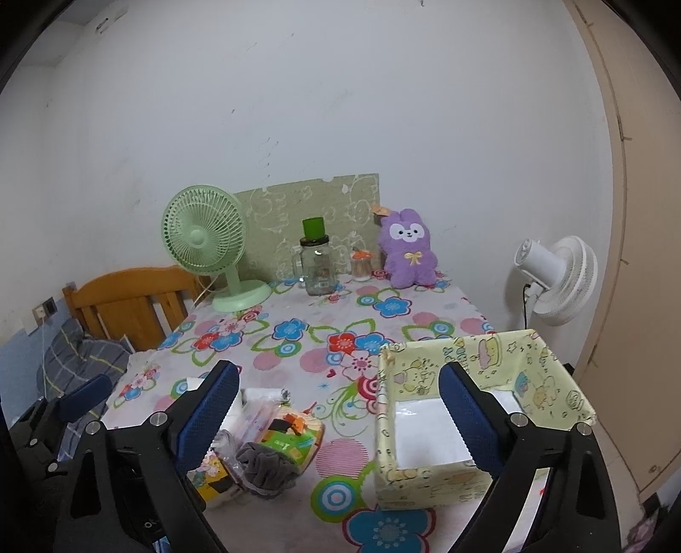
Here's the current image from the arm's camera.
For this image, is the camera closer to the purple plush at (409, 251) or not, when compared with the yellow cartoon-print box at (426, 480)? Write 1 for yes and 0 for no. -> 0
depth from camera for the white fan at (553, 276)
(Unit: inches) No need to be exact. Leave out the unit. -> 22
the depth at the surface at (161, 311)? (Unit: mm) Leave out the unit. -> 827
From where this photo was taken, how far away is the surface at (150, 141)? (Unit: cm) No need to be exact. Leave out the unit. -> 59
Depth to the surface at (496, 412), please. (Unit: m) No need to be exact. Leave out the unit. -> 0.07
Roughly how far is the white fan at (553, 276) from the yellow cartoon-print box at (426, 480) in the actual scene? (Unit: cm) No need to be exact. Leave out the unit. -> 73
